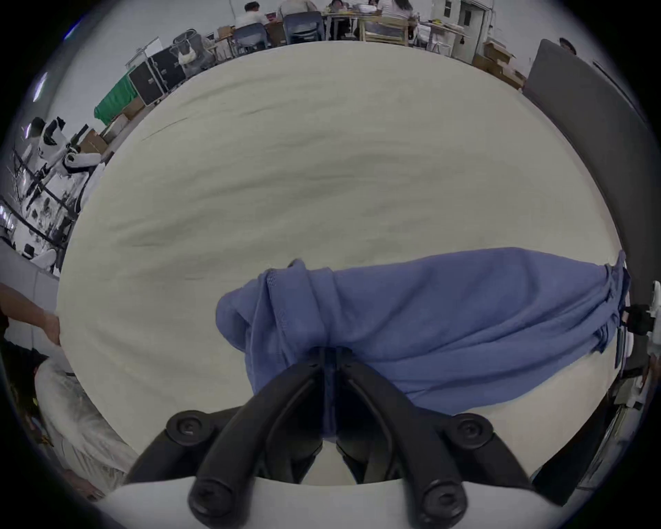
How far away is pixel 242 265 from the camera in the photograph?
0.497ft

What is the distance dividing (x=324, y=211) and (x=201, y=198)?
14.4 centimetres

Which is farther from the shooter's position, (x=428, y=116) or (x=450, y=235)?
(x=428, y=116)

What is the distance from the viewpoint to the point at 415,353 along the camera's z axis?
0.345ft

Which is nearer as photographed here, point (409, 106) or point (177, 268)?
point (177, 268)

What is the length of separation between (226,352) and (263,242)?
9.5 centimetres

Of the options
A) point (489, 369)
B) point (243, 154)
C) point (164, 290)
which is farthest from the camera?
point (243, 154)

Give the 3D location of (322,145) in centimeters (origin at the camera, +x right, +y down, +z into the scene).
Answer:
(-1.0, -13.2, 19.1)

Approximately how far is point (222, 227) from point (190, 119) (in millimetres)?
357

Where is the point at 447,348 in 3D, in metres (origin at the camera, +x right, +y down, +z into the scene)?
(0.077, 0.055, 0.107)

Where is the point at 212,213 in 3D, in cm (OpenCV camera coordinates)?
(-12.1, -5.3, 17.2)

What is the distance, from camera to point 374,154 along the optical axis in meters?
0.183

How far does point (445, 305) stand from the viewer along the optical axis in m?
0.100

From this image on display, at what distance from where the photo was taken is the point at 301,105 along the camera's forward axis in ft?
0.751

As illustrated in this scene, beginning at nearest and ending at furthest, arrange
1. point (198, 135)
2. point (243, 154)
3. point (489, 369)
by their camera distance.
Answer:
point (489, 369), point (243, 154), point (198, 135)

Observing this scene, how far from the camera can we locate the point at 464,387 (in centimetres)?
8.4

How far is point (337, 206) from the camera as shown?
0.164 m

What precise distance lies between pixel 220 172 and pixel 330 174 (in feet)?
0.433

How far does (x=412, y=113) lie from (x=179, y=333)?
0.389 meters

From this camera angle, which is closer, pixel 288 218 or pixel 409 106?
pixel 288 218

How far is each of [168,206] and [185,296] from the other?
5.10 inches

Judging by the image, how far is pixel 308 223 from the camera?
160 millimetres

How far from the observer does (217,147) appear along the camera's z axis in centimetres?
21.0
